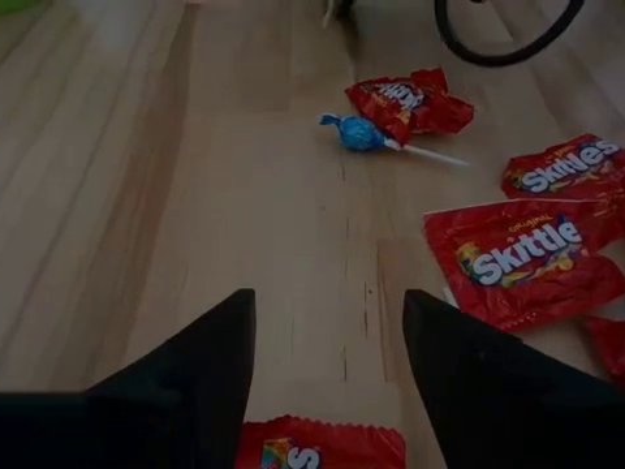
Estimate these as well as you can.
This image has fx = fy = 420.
Operator: Depth estimate for pixel 103,259, please.
Robot: The distance between the lens and pixel 103,259 is 20 centimetres.
Operator: For this photo, is the blue lollipop at pixel 360,133 or pixel 263,326 closer to the camera?
Robot: Looking at the blue lollipop at pixel 360,133 and pixel 263,326, the camera sits closer to pixel 263,326.
Operator: Identify whichever of pixel 336,31 and pixel 503,298 lies farther from the camera.
Robot: When pixel 336,31 and pixel 503,298 are compared by camera distance, the farther is pixel 336,31.
Operator: Is the distance from the camera to pixel 215,47 greater than the distance to pixel 337,162?
Robot: Yes.
Operator: Distance of pixel 300,82 from camera < 57 centimetres?
Robot: Yes.
Operator: Work out how far the blue lollipop at pixel 360,133 is from pixel 503,298.
Robot: The actual distance between the blue lollipop at pixel 360,133 and pixel 503,298 is close to 12 centimetres.
